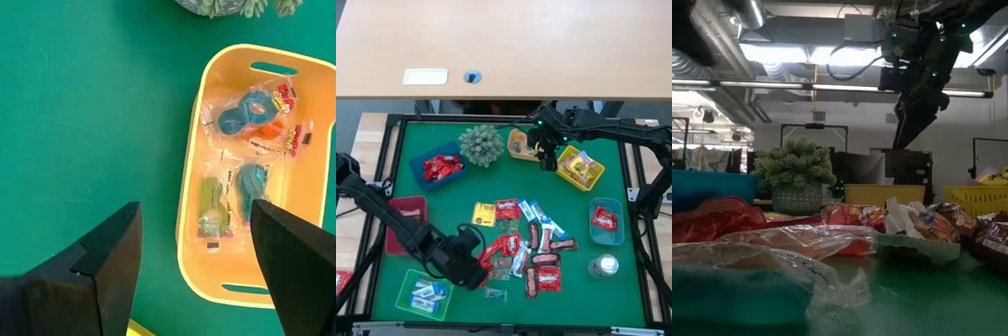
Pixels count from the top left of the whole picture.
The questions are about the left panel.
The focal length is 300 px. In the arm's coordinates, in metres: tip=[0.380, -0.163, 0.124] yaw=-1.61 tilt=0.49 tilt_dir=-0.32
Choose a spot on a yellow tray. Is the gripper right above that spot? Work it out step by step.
Yellow tray: at (313, 172)
Where the gripper would land: (155, 208)
Gap right in the image ≈ 0.111 m
Gap up in the image ≈ 0.027 m
Image right, in the arm's axes = (cos(yaw), sin(yaw)) = (cos(-1.61), sin(-1.61)) = (-0.039, -0.999)
Image up, in the arm's axes = (-sin(yaw), cos(yaw)) = (0.999, -0.039)
Move = gap right × image right + gap up × image up = 0.111 × (-0.039, -0.999) + 0.027 × (0.999, -0.039) = (0.023, -0.112) m
Goal = tip + move = (0.380, -0.163) + (0.023, -0.112) = (0.403, -0.275) m
Length of the move = √(0.023² + (-0.112)²) = 0.114 m
Lined up (within 0.02 m)? 0.114 ≥ 0.02, so no
